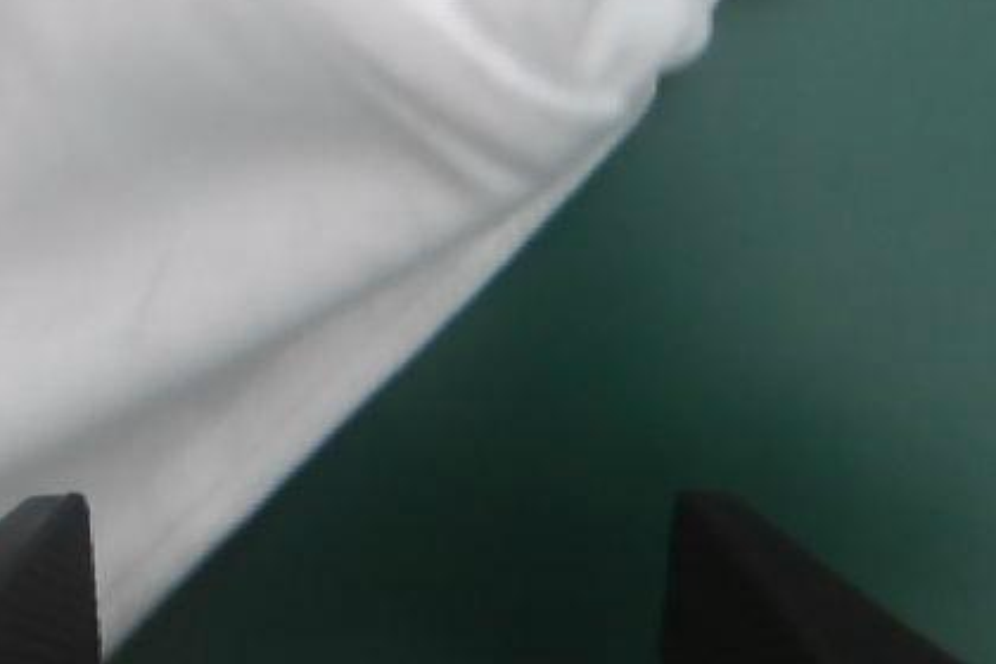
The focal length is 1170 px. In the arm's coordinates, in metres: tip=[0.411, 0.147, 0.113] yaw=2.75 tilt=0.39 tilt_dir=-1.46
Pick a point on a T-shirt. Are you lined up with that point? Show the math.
T-shirt: at (79, 112)
Going straight down, the gripper lands at: (409, 516)
Gap right in the picture ≈ -0.036 m
Gap up in the picture ≈ 0.049 m
Picture right, in the arm's axes = (cos(yaw), sin(yaw)) = (cos(2.75), sin(2.75)) = (-0.924, 0.382)
Picture up, in the arm's axes = (-sin(yaw), cos(yaw)) = (-0.382, -0.924)
Move = gap right × picture right + gap up × picture up = -0.036 × (-0.924, 0.382) + 0.049 × (-0.382, -0.924) = (0.015, -0.059) m
Target = tip + move = (0.411, 0.147) + (0.015, -0.059) = (0.426, 0.088) m
Distance to move = √(0.015² + (-0.059)²) = 0.061 m
Lined up (within 0.02 m)? 0.061 ≥ 0.02, so no
